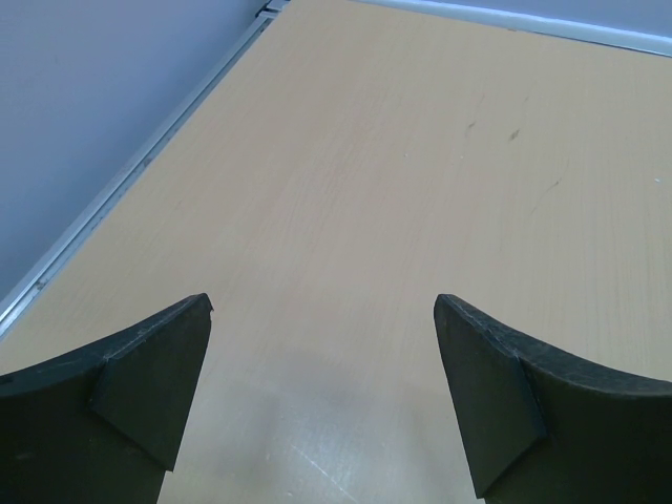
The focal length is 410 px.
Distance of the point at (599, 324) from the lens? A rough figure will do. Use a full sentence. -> The point at (599, 324) has a depth from the camera of 9 inches.
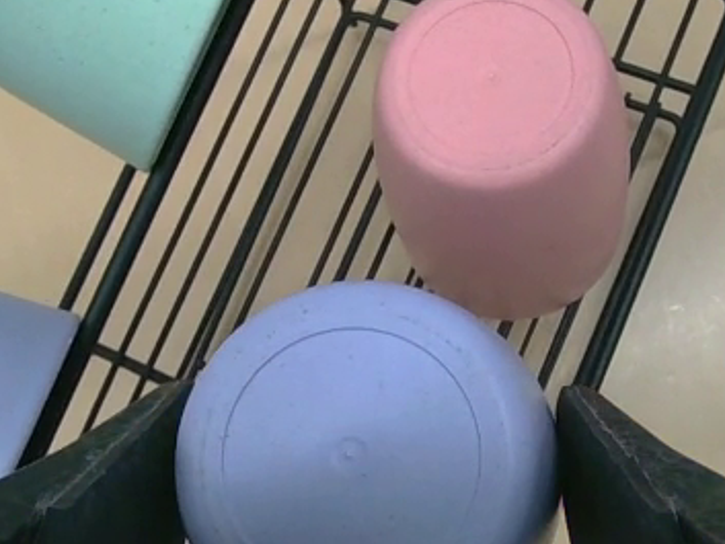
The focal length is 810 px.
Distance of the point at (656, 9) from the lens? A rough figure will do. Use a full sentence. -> The point at (656, 9) has a depth from the camera of 17 inches.
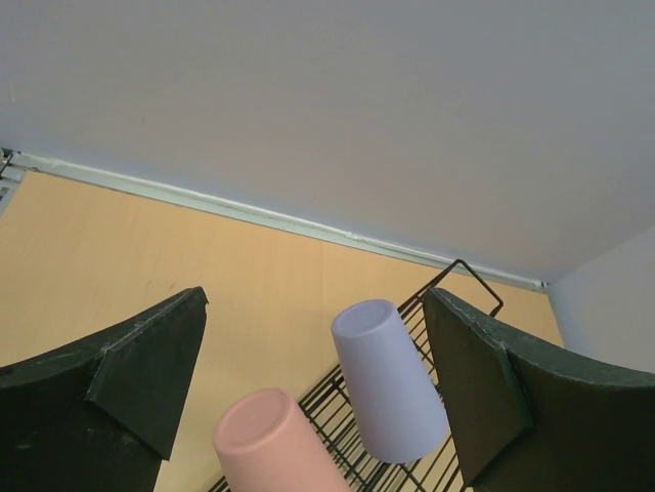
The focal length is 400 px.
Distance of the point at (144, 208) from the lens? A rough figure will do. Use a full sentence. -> The point at (144, 208) has a depth from the camera of 27 inches.
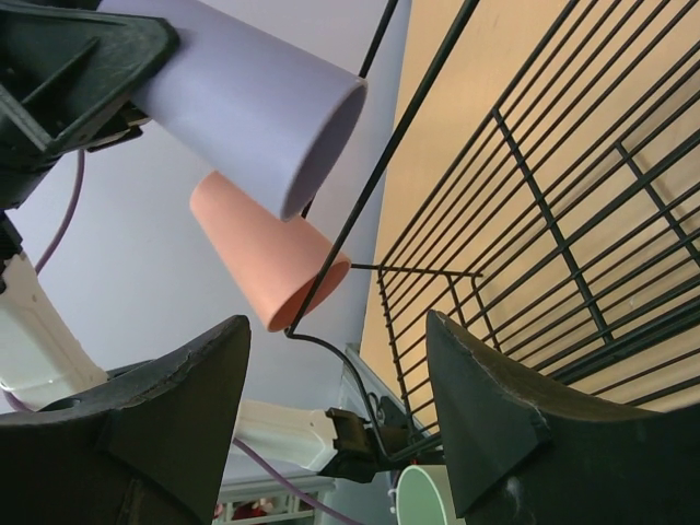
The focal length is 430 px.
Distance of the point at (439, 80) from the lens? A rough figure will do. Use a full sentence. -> The point at (439, 80) has a depth from the camera of 25 inches.
